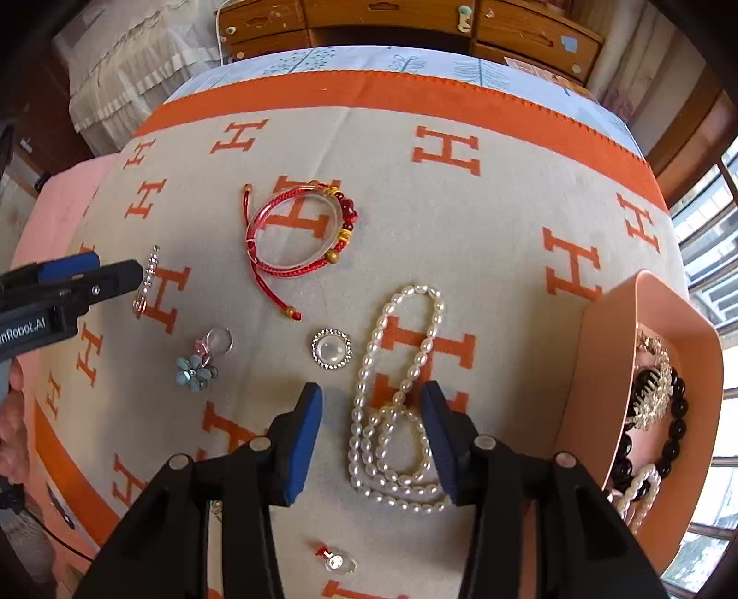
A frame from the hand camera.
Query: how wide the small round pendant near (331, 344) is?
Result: 0.8 inches
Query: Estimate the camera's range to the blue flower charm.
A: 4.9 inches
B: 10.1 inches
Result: A: 4.9 inches
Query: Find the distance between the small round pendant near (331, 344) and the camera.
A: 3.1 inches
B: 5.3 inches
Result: B: 5.3 inches
